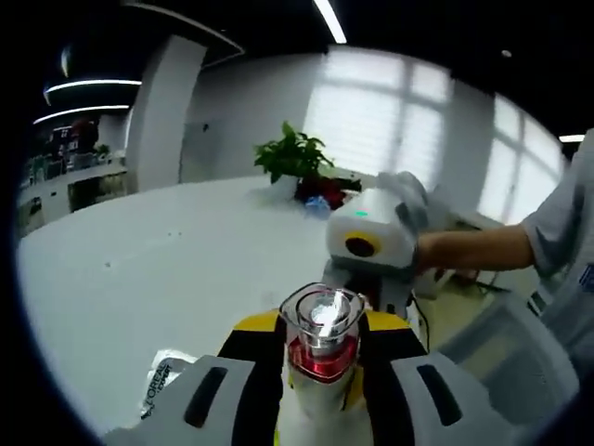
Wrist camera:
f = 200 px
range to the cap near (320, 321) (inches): 3.5
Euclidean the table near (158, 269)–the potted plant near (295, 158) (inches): 28.7
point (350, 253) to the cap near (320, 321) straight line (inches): 2.9
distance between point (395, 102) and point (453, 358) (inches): 98.7
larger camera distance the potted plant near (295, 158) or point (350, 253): potted plant near (295, 158)
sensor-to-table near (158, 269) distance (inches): 11.2
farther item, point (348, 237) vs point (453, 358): point (453, 358)
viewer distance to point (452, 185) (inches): 75.8
